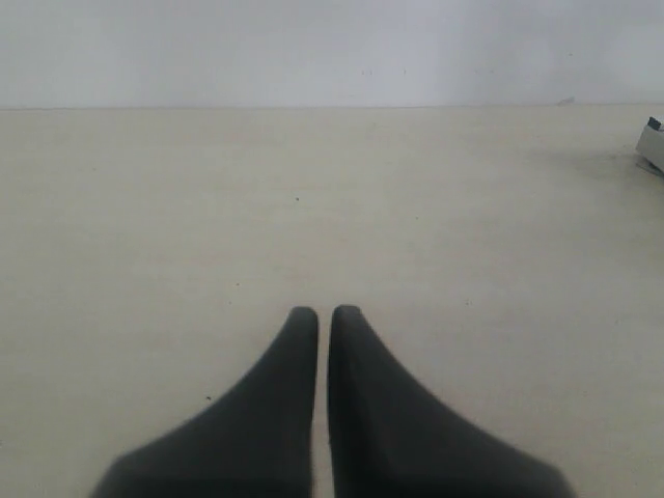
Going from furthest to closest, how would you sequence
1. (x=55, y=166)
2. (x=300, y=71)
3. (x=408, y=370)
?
1. (x=300, y=71)
2. (x=55, y=166)
3. (x=408, y=370)

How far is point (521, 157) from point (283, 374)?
21.58 inches

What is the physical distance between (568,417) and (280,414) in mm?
285

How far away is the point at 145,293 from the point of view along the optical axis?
0.390 meters

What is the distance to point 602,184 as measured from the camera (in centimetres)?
52.6

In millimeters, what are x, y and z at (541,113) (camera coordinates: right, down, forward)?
(278, -148, 678)

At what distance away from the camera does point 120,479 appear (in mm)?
51

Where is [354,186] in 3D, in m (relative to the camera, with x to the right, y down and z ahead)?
(0.025, -0.041, 0.523)

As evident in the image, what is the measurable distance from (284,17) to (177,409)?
488mm

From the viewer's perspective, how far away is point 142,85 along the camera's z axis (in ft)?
2.208

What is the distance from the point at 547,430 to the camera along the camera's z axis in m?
0.294

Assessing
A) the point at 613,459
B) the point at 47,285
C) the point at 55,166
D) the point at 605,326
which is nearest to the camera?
the point at 613,459

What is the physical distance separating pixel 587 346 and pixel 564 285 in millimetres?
62

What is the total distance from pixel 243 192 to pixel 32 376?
0.816 ft

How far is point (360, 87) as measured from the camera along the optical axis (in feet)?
2.240

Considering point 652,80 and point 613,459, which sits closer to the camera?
point 613,459

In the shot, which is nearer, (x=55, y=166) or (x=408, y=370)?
(x=408, y=370)

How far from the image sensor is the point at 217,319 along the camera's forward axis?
36.6 centimetres

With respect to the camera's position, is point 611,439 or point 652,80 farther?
point 652,80

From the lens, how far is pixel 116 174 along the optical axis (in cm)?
54.3

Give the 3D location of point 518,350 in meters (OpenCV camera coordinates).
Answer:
(0.125, 0.083, 0.343)

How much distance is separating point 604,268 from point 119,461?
14.62 inches

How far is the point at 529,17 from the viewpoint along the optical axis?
2.088 feet
